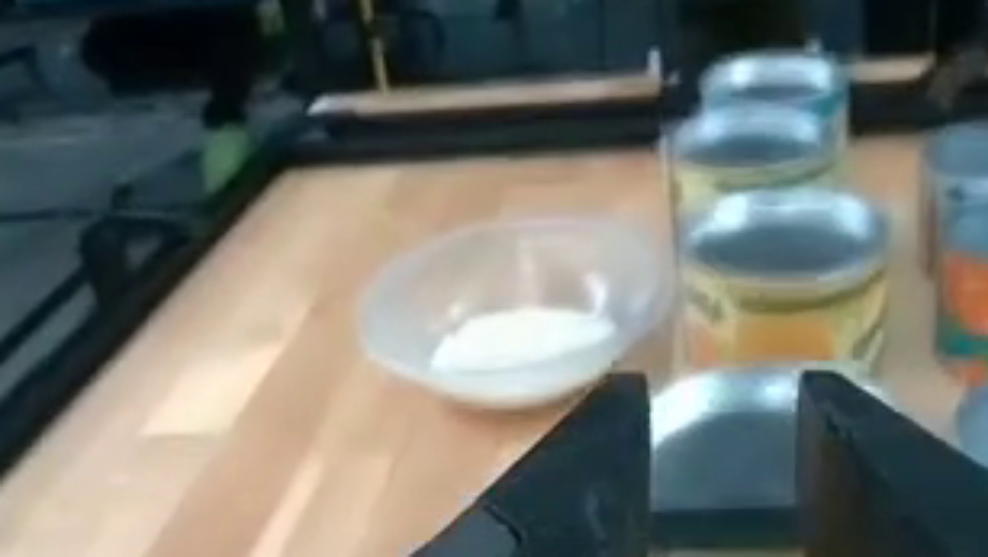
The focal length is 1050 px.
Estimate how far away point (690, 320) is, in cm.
33.9
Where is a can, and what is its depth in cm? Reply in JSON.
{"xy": [786, 249], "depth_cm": 33.3}
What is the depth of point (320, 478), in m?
0.48
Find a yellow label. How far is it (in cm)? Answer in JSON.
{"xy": [757, 320], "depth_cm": 31.6}
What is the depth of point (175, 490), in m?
0.48
